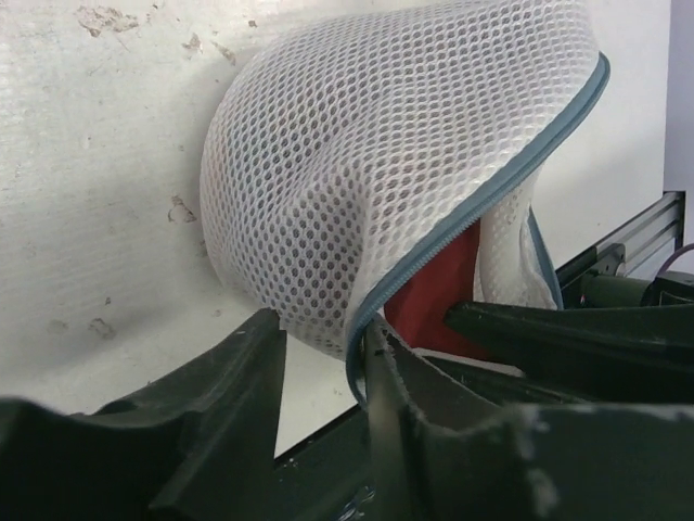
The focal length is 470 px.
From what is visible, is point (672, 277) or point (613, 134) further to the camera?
point (613, 134)

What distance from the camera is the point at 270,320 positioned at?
0.136 m

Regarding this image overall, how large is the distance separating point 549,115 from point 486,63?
2.8 centimetres

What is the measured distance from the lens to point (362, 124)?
0.485 ft

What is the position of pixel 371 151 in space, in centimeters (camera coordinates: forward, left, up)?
(14.1, -0.7, 3.2)

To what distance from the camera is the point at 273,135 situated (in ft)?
0.532

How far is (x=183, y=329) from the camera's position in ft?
0.715

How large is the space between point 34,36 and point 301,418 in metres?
0.221

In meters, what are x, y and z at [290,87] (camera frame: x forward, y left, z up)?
(0.165, 0.020, 0.061)

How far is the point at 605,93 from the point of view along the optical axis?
47.4 centimetres

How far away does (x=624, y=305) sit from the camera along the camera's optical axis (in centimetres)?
43.9

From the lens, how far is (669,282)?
0.407 meters

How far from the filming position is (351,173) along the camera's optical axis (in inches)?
5.51

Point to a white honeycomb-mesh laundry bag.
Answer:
(368, 163)

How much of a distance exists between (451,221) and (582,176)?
401 millimetres

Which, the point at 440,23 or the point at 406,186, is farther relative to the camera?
the point at 440,23

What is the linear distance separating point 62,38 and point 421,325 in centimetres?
17.5
